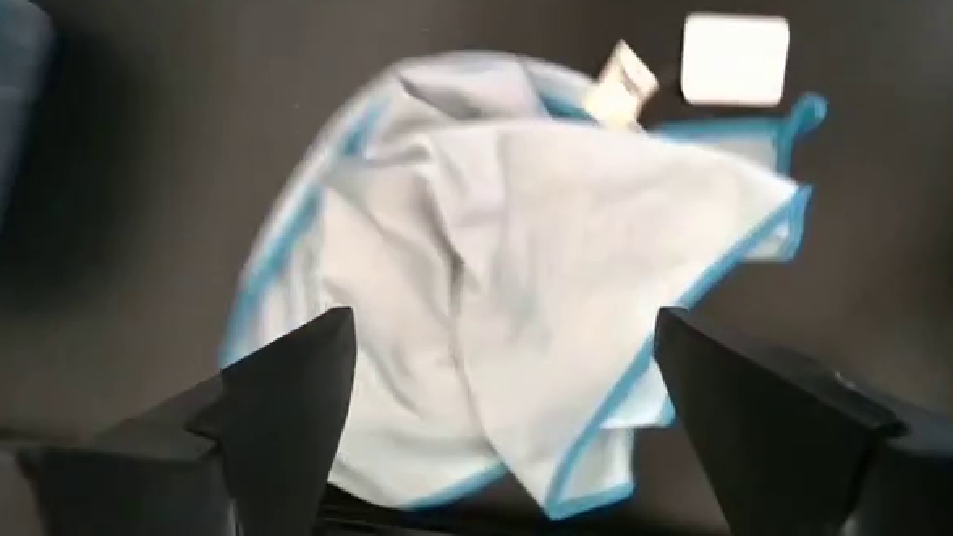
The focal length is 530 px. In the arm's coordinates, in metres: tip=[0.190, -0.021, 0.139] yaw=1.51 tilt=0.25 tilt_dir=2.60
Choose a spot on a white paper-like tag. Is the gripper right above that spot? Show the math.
White paper-like tag: at (622, 91)
Going straight down, the gripper lands at: (454, 265)
Offset right in the image: about 0.081 m
Offset up in the image: about 0.075 m
Image right, in the arm's axes = (cos(yaw), sin(yaw)) = (cos(1.51), sin(1.51)) = (0.061, 0.998)
Image up, in the arm's axes = (-sin(yaw), cos(yaw)) = (-0.998, 0.061)
Move = offset right * image right + offset up * image up = 0.081 * (0.061, 0.998) + 0.075 * (-0.998, 0.061) = (-0.070, 0.085) m
Target = tip + move = (0.190, -0.021) + (-0.070, 0.085) = (0.120, 0.064) m
Length of the move = sqrt((-0.070)^2 + 0.085^2) = 0.110 m
Lined up (within 0.02 m)? 0.110 >= 0.02, so no
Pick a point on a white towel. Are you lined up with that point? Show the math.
White towel: at (504, 225)
Going straight down, the gripper lands at: (454, 265)
Offset right in the image: about 0.020 m
Offset up in the image: about 0.016 m
Image right, in the arm's axes = (cos(yaw), sin(yaw)) = (cos(1.51), sin(1.51)) = (0.061, 0.998)
Image up, in the arm's axes = (-sin(yaw), cos(yaw)) = (-0.998, 0.061)
Move = offset right * image right + offset up * image up = 0.020 * (0.061, 0.998) + 0.016 * (-0.998, 0.061) = (-0.015, 0.021) m
Target = tip + move = (0.190, -0.021) + (-0.015, 0.021) = (0.175, 0.000) m
Length of the move = sqrt((-0.015)^2 + 0.021^2) = 0.026 m
Lined up (within 0.02 m)? 0.026 >= 0.02, so no
